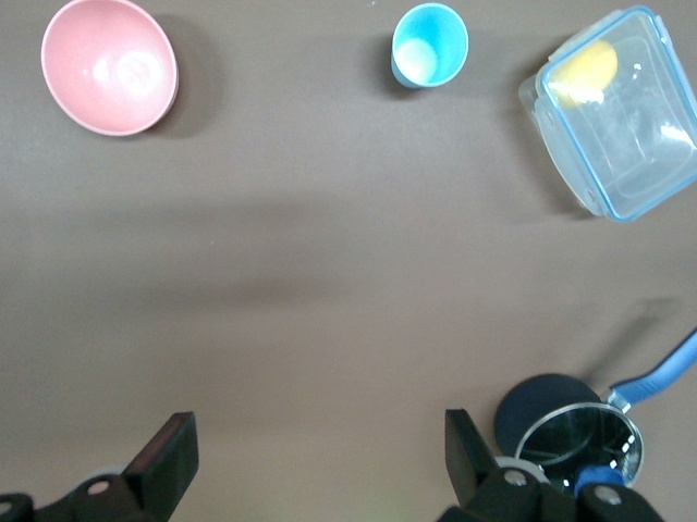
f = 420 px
* **the spot at pixel 422,266 depth estimate:** 56 cm
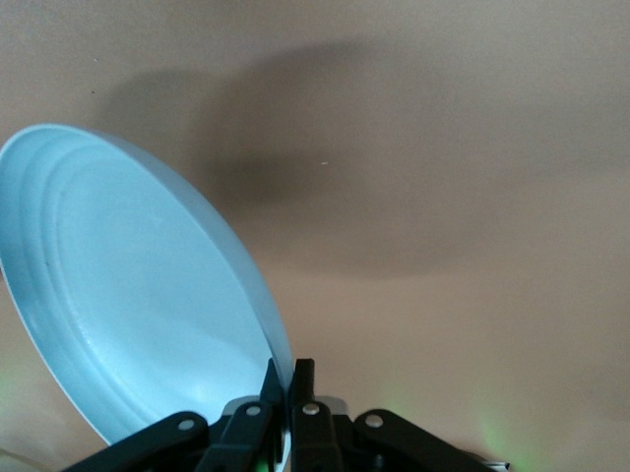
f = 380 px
* **the spot at pixel 189,230 depth estimate:** 16 cm
